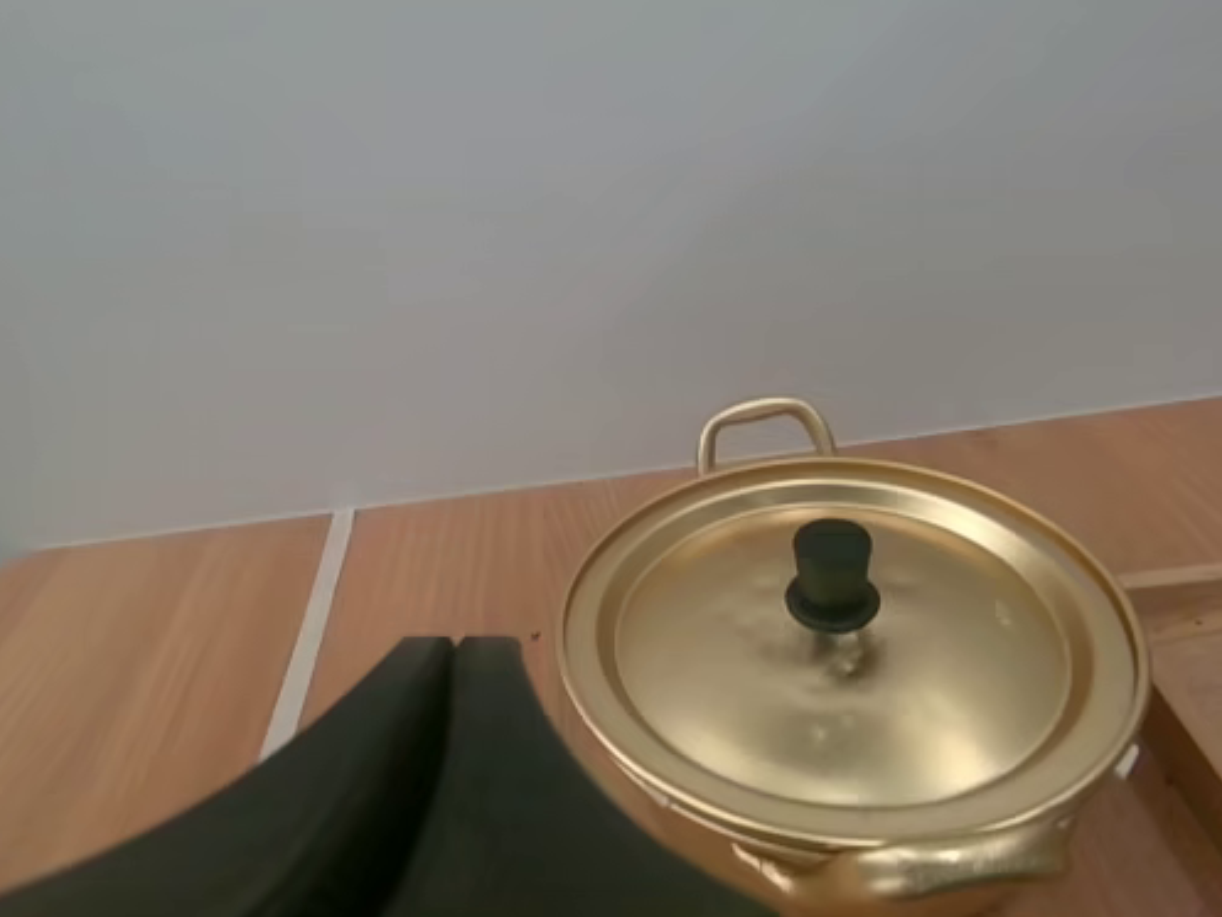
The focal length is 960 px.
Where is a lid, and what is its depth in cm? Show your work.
Location: (834, 650)
Opposite edges: (601, 541), (1103, 773)
Size in pixels = √((1103 - 601)² + (773 - 541)²) = 553 px
Actual size ≈ 16.9 cm
Depth = focal length × actual size / size in pixels = 960 × 16.9 / 553 = 29.3 cm
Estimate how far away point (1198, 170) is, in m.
0.43
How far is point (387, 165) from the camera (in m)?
0.42
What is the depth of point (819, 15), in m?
0.39
